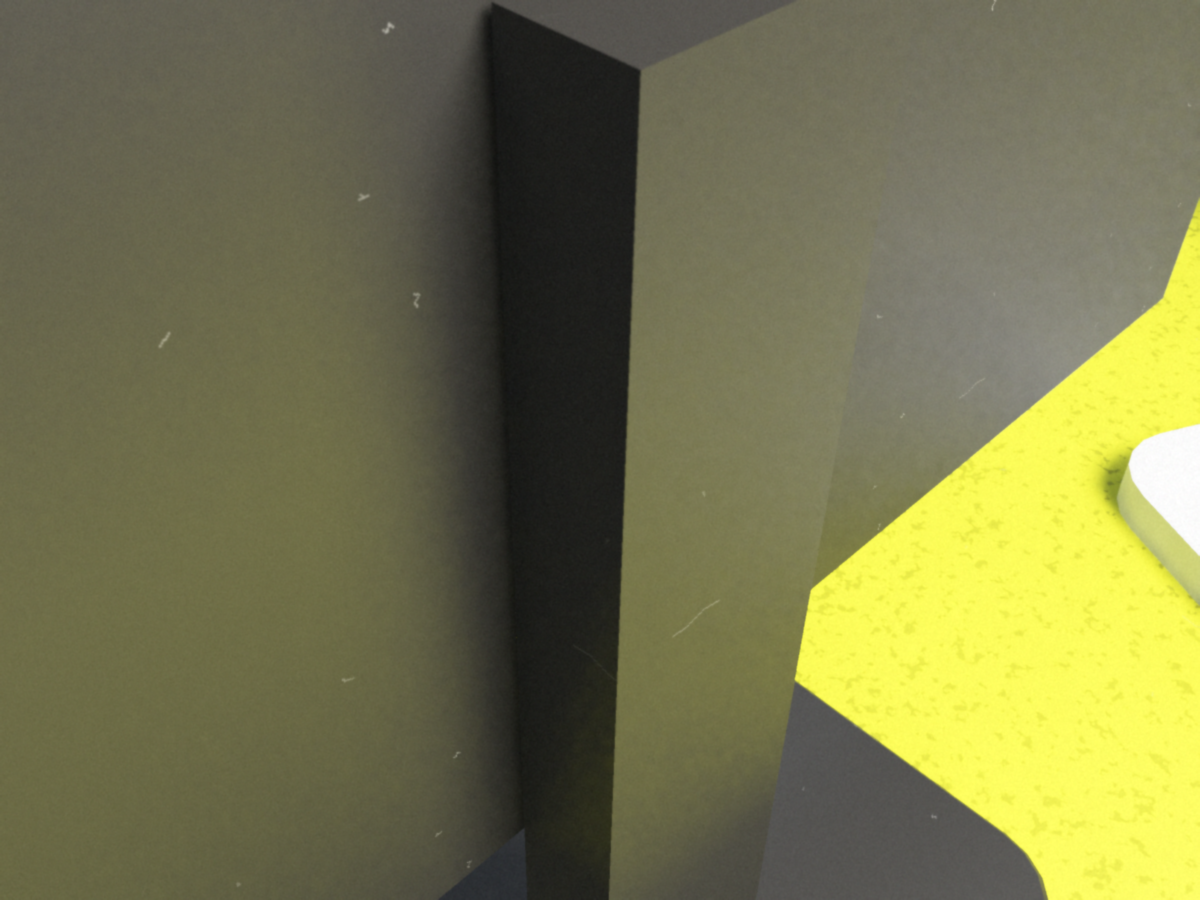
**Question:** Where along the depth axis is the spot at pixel [57, 676], counting from the camera? Answer in a sentence.
**Answer:** The camera sees the spot at pixel [57, 676] at a depth of 16.5 centimeters.

**Question:** Who's closer to the camera, the spot at pixel [200, 438] or the spot at pixel [549, 827]? Answer in a sentence.
**Answer:** Of the spot at pixel [200, 438] and the spot at pixel [549, 827], the lower depth value goes to the spot at pixel [200, 438].

**Question:** Compute the depth of the spot at pixel [617, 2] in camera coordinates. Answer in a sentence.
**Answer:** The spot at pixel [617, 2] lies at roughly 16.1 centimeters from the camera.

**Question:** please estimate depth for the spot at pixel [947, 891]
Answer in a sentence.
**Answer:** The spot at pixel [947, 891] is at a depth of 37.0 centimeters.

**Question:** The spot at pixel [860, 749] vs the spot at pixel [450, 837], which is nearer the lens? Answer in a sentence.
**Answer:** In this photo, of the spot at pixel [860, 749] and the spot at pixel [450, 837], the one closer to the camera is the spot at pixel [450, 837].

**Question:** How far is the spot at pixel [860, 749] located from the spot at pixel [200, 438]? Answer in a sentence.
**Answer:** The actual distance between the spot at pixel [860, 749] and the spot at pixel [200, 438] is close to 28.9 centimeters.

**Question:** What is the direct line distance between the spot at pixel [617, 2] and the spot at pixel [450, 837]? Answer in a sentence.
**Answer:** Between the spot at pixel [617, 2] and the spot at pixel [450, 837], the distance is 16.7 centimeters.

